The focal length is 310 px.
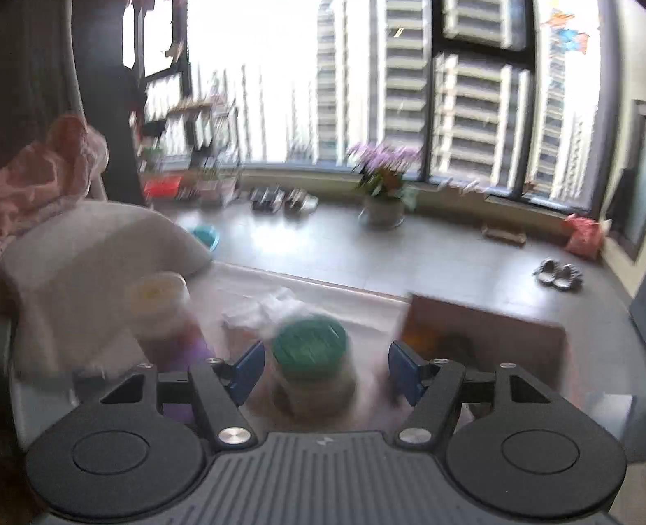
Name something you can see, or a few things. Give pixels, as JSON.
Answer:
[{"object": "green-lidded jar", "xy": [312, 362]}]

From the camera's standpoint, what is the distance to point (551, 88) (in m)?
1.482

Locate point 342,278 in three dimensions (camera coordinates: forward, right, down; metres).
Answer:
(1.504, 0.093, 0.080)

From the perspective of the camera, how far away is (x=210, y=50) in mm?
2180

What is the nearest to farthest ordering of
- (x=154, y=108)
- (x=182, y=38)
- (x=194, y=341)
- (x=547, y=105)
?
(x=194, y=341) → (x=547, y=105) → (x=182, y=38) → (x=154, y=108)

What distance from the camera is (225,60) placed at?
2200 millimetres

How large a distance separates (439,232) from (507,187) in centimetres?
74.0

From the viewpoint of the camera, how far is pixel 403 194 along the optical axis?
6.171ft

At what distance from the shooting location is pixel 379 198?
6.233ft

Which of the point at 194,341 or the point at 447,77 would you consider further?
the point at 447,77

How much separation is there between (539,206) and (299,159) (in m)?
1.971

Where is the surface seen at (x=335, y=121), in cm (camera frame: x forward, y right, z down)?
(224.2, 9.6, -110.6)

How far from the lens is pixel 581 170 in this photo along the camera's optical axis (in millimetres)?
1676

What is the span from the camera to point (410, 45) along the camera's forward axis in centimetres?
174.6

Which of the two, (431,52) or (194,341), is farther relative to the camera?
(431,52)

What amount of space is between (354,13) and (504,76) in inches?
46.03

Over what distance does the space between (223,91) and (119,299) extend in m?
2.580

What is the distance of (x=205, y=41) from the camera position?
2142 mm
